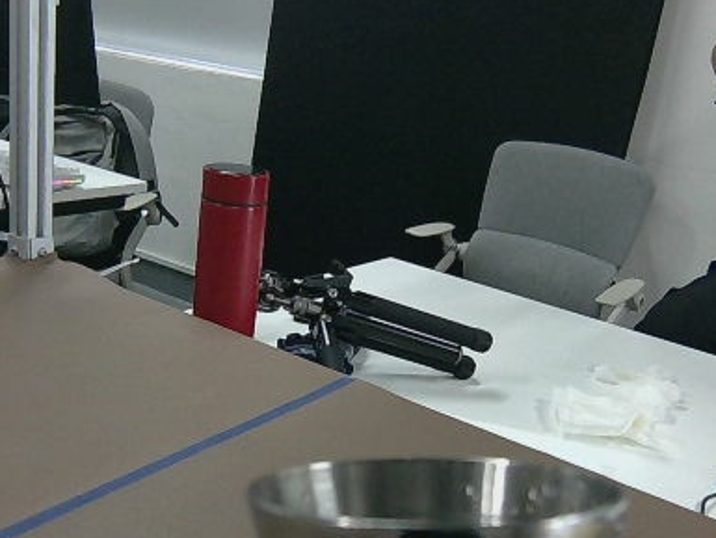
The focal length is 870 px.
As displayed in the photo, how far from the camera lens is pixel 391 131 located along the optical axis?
2.63 m

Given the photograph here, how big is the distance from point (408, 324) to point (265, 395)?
34.1 cm

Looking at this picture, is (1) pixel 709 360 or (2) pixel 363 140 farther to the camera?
(2) pixel 363 140

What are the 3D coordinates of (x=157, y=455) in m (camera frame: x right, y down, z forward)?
(-0.127, 0.117, 0.537)

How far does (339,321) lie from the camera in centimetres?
92.6

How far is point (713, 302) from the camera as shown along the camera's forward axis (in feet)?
4.24

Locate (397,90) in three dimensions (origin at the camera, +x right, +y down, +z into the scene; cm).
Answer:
(11.5, -52.5, 260.2)

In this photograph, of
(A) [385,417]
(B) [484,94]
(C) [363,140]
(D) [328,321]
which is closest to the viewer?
(A) [385,417]

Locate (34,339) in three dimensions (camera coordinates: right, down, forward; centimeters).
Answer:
(-25.7, 5.6, 68.3)

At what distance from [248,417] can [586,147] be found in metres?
1.94

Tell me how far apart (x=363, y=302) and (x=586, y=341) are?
397 millimetres

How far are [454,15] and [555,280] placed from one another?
823 mm

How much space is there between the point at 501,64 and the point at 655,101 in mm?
423

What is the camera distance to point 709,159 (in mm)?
2286

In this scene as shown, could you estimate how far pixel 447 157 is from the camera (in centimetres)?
255.1

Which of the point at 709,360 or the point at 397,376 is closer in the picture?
the point at 397,376

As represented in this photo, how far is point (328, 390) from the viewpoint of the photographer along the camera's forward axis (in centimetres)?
66.3

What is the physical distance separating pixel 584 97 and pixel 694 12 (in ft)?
1.08

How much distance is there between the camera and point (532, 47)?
238.6 cm

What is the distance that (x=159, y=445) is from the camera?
1.797ft

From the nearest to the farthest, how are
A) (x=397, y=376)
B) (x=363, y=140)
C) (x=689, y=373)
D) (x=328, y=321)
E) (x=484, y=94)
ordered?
1. (x=328, y=321)
2. (x=397, y=376)
3. (x=689, y=373)
4. (x=484, y=94)
5. (x=363, y=140)

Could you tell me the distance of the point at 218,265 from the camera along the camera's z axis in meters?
0.82

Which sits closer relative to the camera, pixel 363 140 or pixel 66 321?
pixel 66 321
